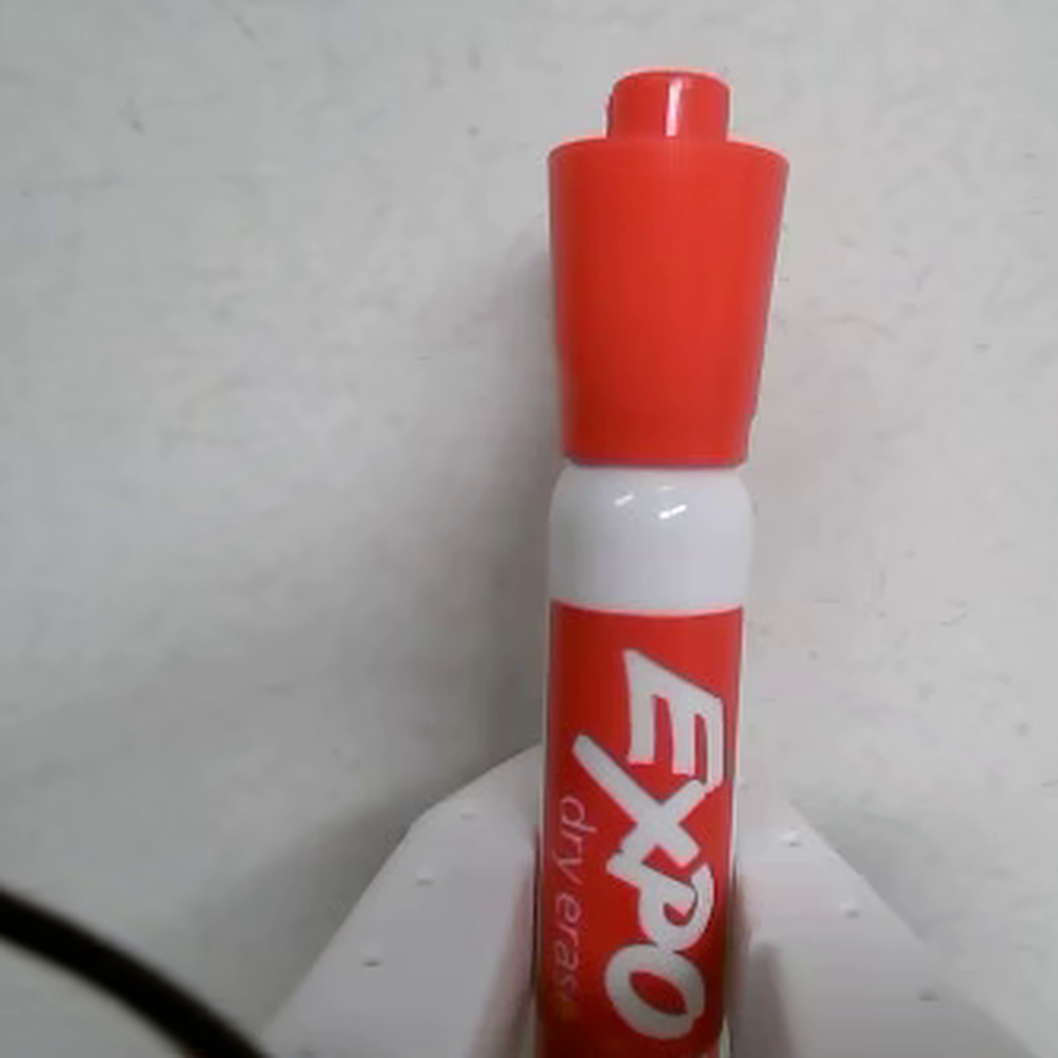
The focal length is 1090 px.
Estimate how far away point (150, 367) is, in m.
0.116
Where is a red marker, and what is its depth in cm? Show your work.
Pixel: (630, 952)
Opposite edges: (551, 672), (737, 675)
Size in pixels = √((737 − 551)² + (675 − 672)²) = 186 px
Physical size ≈ 1.7 cm
Depth = focal length × physical size / size in pixels = 1090 × 1.7 / 186 = 10.0 cm
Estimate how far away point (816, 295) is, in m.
0.108
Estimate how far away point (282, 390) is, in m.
0.116
